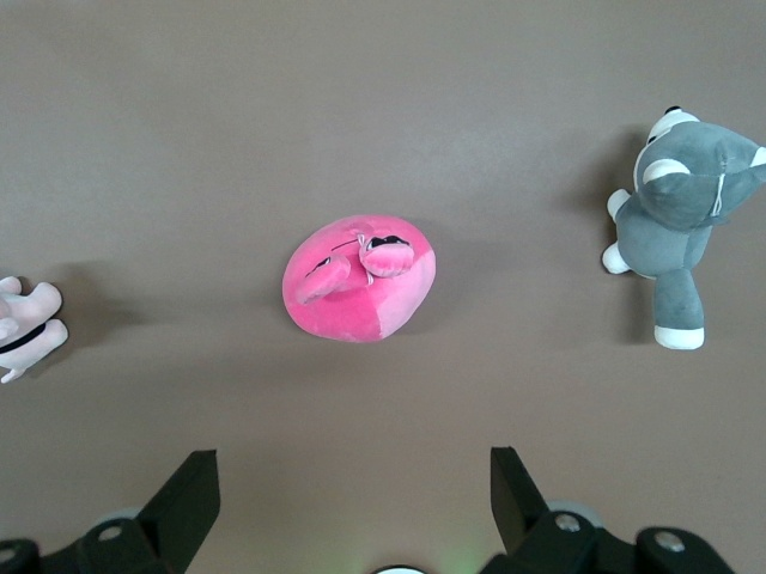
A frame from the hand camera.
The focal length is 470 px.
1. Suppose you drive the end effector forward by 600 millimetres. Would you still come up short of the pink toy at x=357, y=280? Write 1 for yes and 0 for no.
0
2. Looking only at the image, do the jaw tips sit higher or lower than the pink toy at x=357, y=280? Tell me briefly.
The jaw tips are lower in the image.
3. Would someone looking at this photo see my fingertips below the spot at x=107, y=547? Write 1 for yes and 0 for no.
0.
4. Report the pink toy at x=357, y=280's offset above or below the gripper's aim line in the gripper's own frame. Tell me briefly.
Approximately 31 millimetres up.
